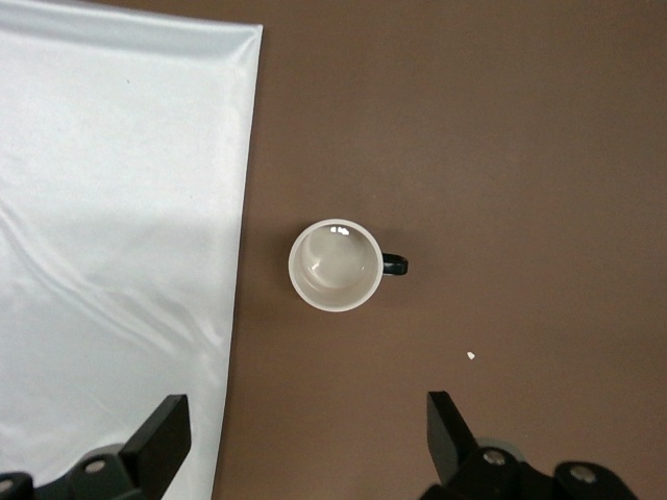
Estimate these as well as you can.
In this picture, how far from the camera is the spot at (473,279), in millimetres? I'd estimate 492 millimetres.
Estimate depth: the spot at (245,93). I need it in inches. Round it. Roughly 18 inches from the viewpoint.
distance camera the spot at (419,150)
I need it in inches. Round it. The camera is 19 inches from the spot at (419,150).
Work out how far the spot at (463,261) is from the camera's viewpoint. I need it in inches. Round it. It's 19 inches away.
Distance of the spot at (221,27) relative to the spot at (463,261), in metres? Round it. Approximately 0.39 metres.
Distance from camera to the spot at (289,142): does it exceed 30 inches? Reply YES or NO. NO.
